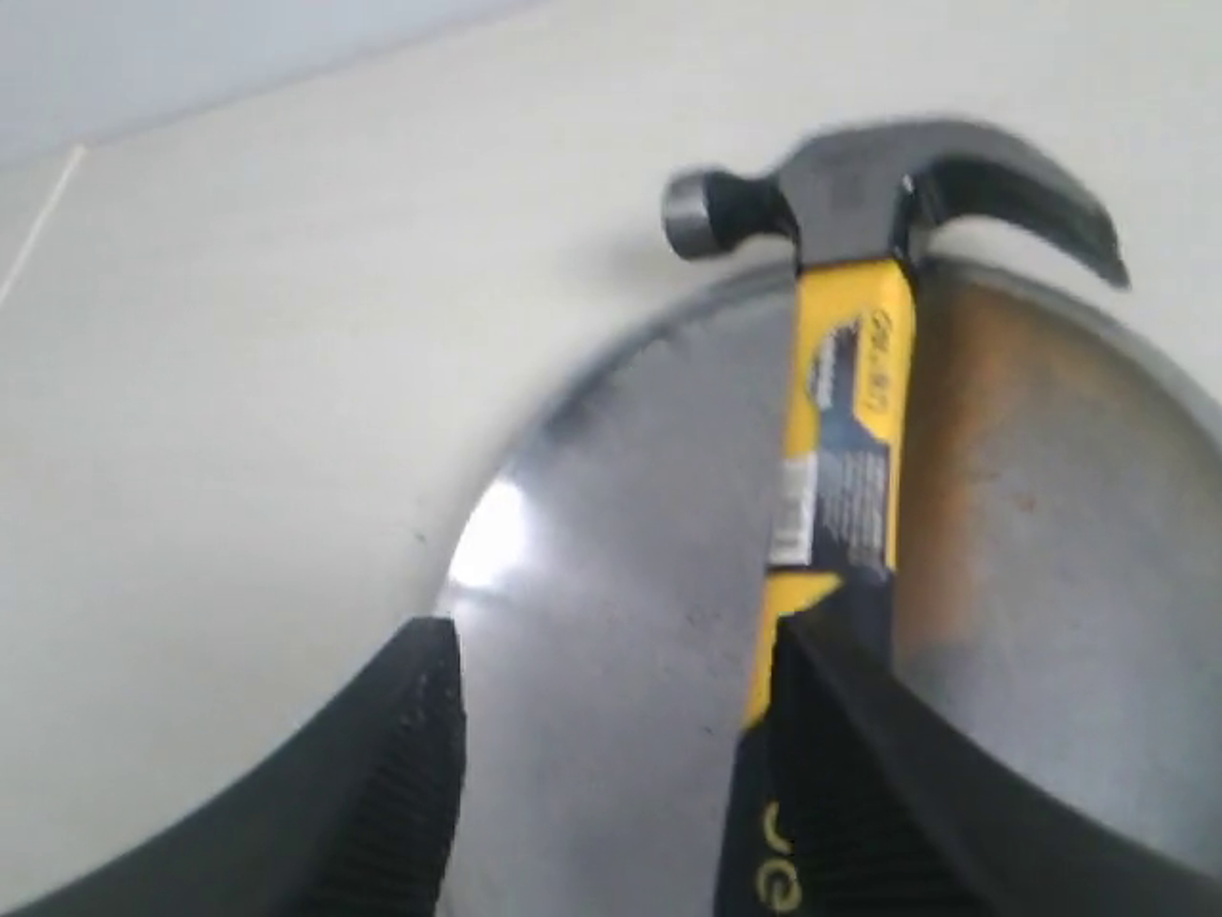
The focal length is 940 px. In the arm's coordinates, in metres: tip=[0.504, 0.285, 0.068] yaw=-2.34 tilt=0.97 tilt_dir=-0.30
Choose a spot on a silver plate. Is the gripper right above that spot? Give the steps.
Silver plate: at (1058, 629)
Where the gripper would land: (881, 774)
Gap right in the picture ≈ 0.039 m
Gap up in the picture ≈ 0.026 m
Picture right, in the arm's axes = (cos(yaw), sin(yaw)) = (cos(-2.34), sin(-2.34)) = (-0.696, -0.718)
Picture up, in the arm's axes = (-sin(yaw), cos(yaw)) = (0.718, -0.696)
Move = gap right · picture right + gap up · picture up = 0.039 · (-0.696, -0.718) + 0.026 · (0.718, -0.696) = (-0.008, -0.046) m
Goal = tip + move = (0.504, 0.285) + (-0.008, -0.046) = (0.496, 0.239) m
Distance to move = √((-0.008)² + (-0.046)²) = 0.047 m
Lined up (within 0.02 m)? 0.047 ≥ 0.02, so no
